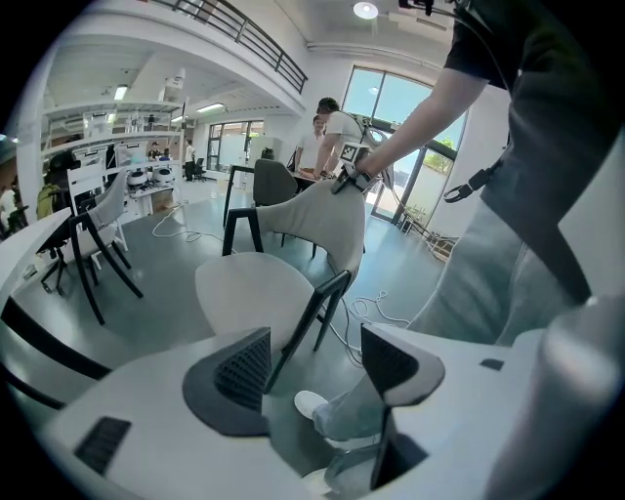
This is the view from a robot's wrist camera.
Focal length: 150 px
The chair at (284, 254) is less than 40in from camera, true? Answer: no
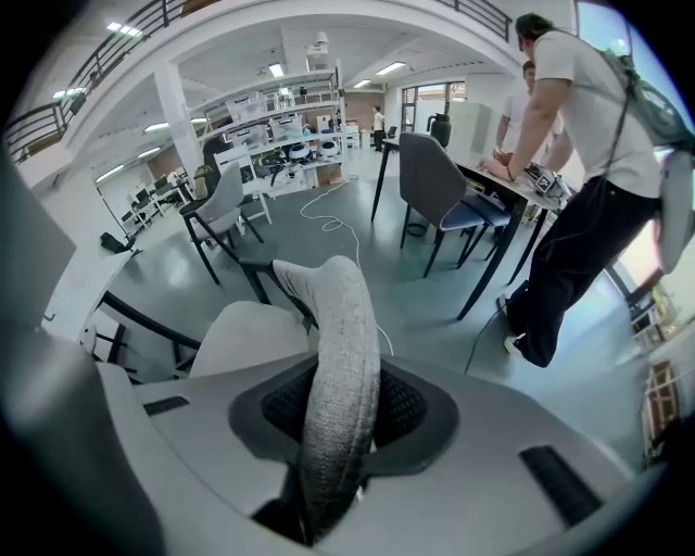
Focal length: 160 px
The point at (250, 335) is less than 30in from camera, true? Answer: yes
